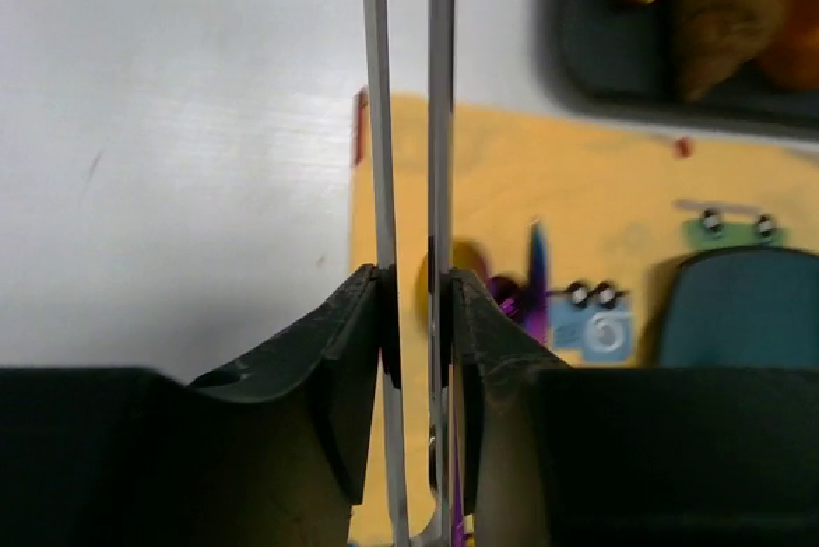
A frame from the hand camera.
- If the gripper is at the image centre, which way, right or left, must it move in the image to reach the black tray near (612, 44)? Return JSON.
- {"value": "right"}
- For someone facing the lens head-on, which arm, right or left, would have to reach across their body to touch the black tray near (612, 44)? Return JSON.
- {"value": "right"}
